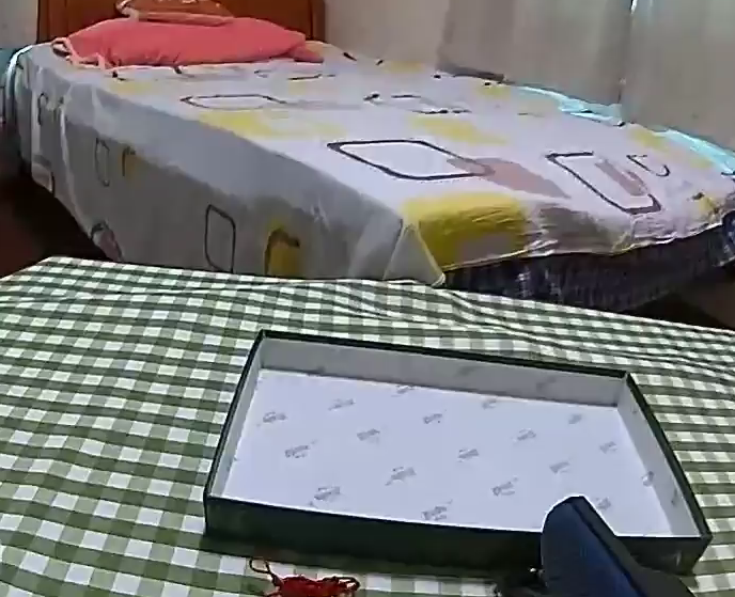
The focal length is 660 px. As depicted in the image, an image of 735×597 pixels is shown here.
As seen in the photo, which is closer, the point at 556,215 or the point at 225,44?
the point at 556,215

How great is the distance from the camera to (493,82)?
90.58 inches

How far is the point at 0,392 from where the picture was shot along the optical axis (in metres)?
0.472

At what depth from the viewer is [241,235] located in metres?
1.049

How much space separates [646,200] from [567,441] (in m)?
0.953

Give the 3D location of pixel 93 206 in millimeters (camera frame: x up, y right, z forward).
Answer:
(242, -695, 1574)

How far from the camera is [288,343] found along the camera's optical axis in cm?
55.5

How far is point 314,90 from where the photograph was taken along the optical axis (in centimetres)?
167.5

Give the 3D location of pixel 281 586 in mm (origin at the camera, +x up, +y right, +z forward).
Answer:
(-161, -45, 341)

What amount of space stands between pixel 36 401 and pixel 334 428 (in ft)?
0.780

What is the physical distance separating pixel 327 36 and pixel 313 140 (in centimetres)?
223.4

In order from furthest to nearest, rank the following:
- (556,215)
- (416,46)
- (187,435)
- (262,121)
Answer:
1. (416,46)
2. (262,121)
3. (556,215)
4. (187,435)

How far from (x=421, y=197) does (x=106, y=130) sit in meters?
0.929

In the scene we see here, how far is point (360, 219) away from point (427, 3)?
2.064 m

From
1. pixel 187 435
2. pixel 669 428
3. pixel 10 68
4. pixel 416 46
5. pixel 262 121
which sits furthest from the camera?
pixel 416 46

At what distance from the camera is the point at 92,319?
599 millimetres

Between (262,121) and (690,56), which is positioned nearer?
(262,121)

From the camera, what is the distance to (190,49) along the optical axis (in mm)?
2132

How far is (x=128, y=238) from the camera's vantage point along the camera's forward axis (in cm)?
142.1

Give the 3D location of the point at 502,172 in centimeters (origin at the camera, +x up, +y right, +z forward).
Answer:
(20.7, 22.5, 106.0)

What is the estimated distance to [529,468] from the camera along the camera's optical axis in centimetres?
48.1

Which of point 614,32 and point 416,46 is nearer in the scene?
point 614,32

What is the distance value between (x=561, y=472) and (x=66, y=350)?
0.431 meters
